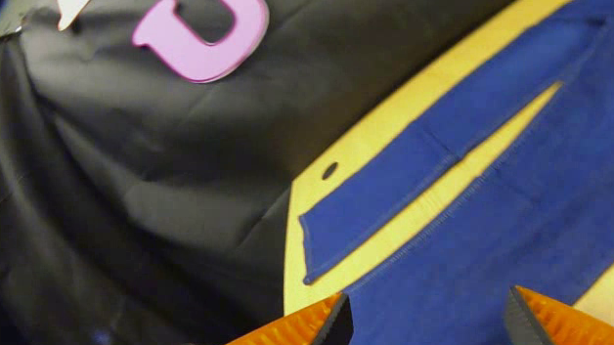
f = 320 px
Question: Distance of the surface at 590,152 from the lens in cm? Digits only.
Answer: 19.8

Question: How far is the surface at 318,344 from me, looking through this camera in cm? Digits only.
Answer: 10.5

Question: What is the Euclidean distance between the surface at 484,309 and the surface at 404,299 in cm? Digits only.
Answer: 9.1

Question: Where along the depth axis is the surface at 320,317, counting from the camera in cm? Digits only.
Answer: 12.9

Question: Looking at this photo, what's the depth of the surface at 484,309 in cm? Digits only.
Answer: 20.1

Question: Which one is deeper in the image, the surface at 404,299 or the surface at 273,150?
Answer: surface at 273,150

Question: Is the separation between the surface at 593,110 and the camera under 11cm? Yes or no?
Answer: No.

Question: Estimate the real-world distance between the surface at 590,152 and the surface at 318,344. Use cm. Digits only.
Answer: 28.8

